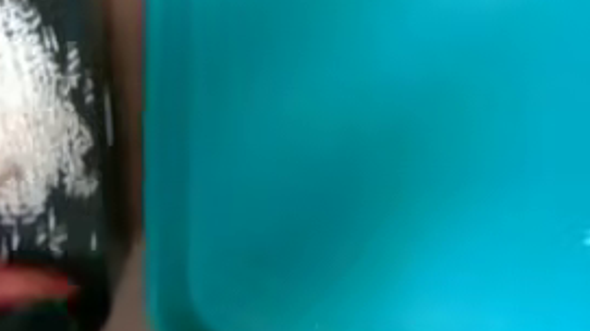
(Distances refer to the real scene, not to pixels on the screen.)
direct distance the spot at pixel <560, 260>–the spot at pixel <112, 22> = 23 centimeters.
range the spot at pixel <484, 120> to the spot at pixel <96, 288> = 19 centimeters.
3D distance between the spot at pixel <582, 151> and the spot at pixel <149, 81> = 20 centimeters.
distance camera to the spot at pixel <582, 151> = 32 centimeters.
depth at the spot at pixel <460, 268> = 33 centimeters.
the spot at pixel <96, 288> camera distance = 35 centimeters.
